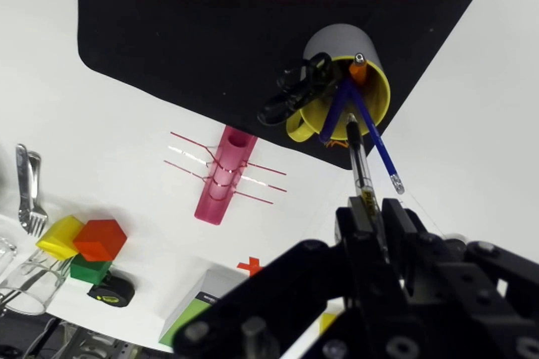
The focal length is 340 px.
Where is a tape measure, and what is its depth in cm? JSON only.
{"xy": [112, 290], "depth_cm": 65.9}
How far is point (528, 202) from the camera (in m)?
0.487
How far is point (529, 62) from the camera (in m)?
0.369
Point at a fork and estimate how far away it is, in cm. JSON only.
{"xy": [38, 219], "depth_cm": 58.1}
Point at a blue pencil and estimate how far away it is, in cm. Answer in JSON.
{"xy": [375, 137], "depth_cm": 31.1}
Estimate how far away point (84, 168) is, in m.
0.509
